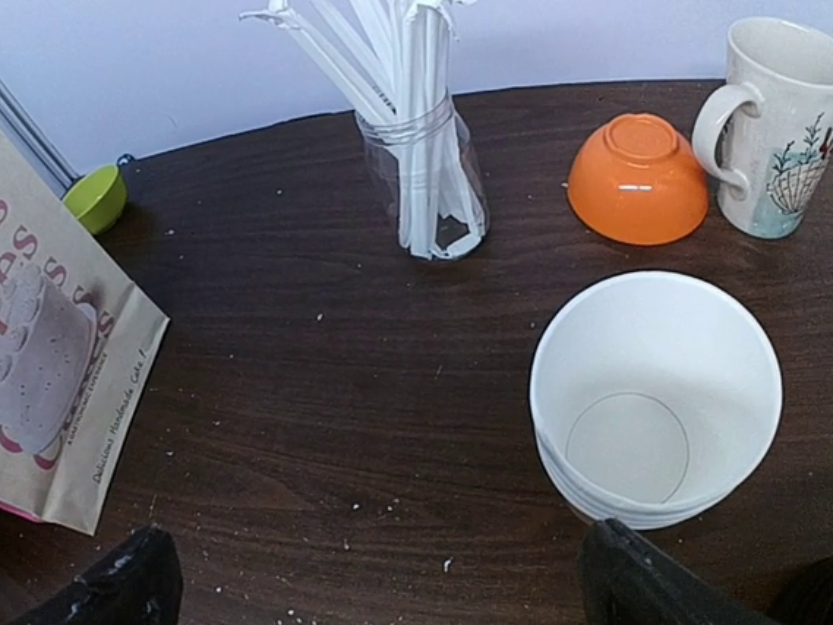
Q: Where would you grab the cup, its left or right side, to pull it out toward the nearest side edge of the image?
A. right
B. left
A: A
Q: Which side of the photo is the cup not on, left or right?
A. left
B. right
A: A
